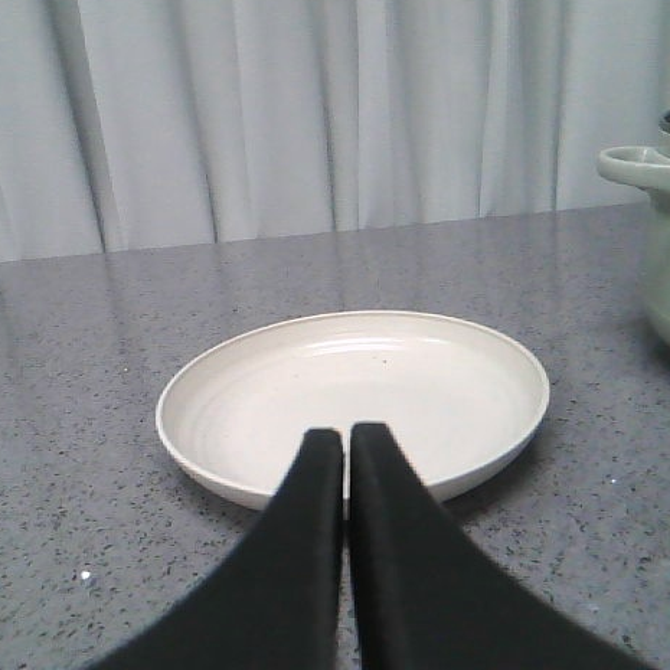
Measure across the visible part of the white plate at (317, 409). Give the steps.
Physical span ≈ 18.7 cm
Edge pixels: (156, 417), (547, 398)
Span in the image = √((547 - 156)² + (417 - 398)²) = 391 px
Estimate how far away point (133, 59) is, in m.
0.71
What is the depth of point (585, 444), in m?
0.35
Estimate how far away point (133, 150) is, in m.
0.74
